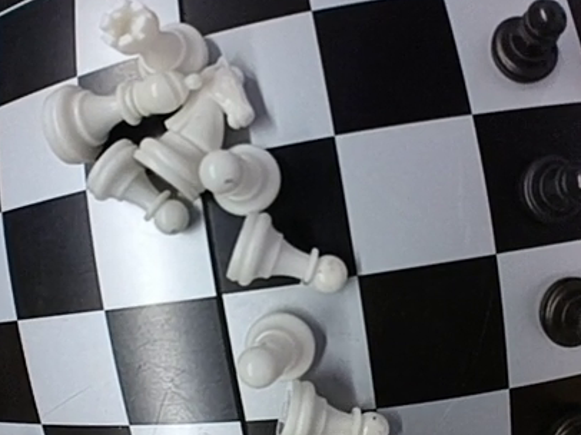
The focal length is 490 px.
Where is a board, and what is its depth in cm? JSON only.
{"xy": [86, 331], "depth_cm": 11.9}
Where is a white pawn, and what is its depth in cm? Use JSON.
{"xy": [118, 178], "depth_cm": 10.2}
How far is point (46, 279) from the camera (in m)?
0.121
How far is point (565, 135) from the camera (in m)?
0.098
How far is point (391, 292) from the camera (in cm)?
10.6
